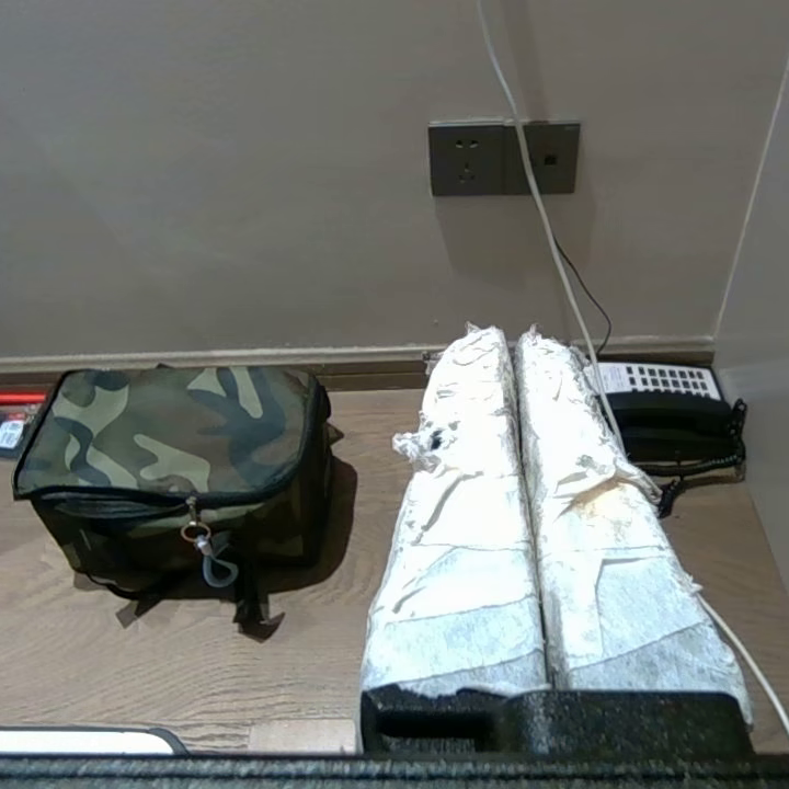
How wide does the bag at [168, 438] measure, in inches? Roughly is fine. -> Close to 14 inches.
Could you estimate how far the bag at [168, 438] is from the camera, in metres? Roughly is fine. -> Estimated at 0.78 metres.
